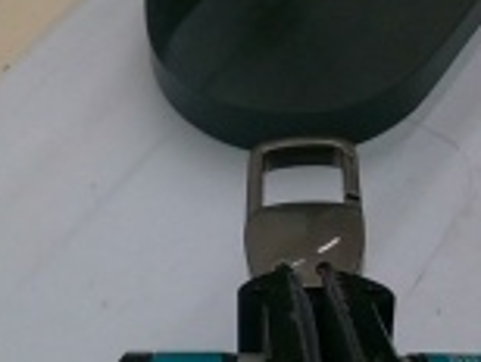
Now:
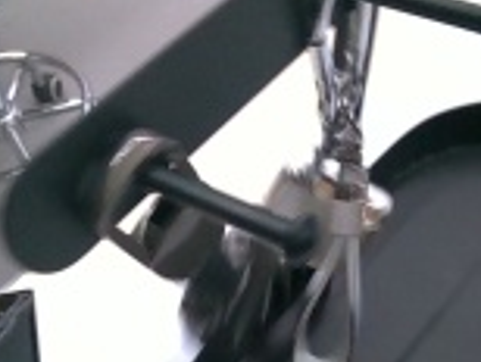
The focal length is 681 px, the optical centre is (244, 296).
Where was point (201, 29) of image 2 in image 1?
out of view
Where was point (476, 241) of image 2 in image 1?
out of view
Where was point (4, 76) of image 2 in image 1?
out of view
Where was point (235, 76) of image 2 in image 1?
out of view
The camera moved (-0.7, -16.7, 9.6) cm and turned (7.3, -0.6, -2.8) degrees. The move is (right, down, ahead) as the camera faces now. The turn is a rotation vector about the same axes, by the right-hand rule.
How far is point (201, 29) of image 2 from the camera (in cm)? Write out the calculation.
In image 1: out of view, so can't triangulate
Estimated depth ≈ 12.5 cm
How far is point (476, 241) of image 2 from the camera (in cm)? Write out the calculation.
In image 1: out of view, so can't triangulate
Estimated depth ≈ 32.9 cm
